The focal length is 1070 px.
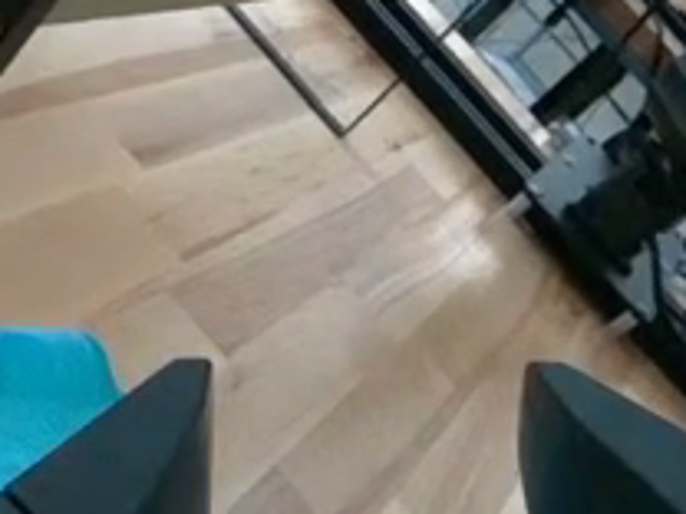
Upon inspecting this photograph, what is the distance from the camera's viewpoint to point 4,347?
0.340m

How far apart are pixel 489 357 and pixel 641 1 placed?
1401 mm

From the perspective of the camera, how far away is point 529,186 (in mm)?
768

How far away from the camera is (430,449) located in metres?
0.503

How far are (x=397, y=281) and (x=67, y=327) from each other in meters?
0.238

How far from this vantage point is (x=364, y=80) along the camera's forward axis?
731mm

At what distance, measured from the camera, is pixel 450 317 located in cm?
60.2

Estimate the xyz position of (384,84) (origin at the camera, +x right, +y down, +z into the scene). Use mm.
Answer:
(28, -123, 760)

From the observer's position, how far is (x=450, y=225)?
68.1cm

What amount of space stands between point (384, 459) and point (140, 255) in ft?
0.458

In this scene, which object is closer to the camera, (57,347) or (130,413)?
(130,413)

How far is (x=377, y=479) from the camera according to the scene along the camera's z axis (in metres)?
0.461

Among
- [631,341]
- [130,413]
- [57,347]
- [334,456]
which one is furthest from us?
[631,341]

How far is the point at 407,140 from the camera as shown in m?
0.721

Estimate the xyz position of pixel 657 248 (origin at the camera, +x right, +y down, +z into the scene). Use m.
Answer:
(0.226, -0.006, 0.784)

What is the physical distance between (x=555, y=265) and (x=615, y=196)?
0.223 ft

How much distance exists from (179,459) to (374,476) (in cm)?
38.5

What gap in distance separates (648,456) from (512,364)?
21.26 inches

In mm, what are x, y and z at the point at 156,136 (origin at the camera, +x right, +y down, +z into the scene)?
(-90, -58, 510)

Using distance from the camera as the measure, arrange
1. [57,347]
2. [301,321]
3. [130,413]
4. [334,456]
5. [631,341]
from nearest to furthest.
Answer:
[130,413] → [57,347] → [334,456] → [301,321] → [631,341]

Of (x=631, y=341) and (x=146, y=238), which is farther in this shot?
(x=631, y=341)

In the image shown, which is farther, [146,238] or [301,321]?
[301,321]

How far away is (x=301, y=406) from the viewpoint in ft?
1.498
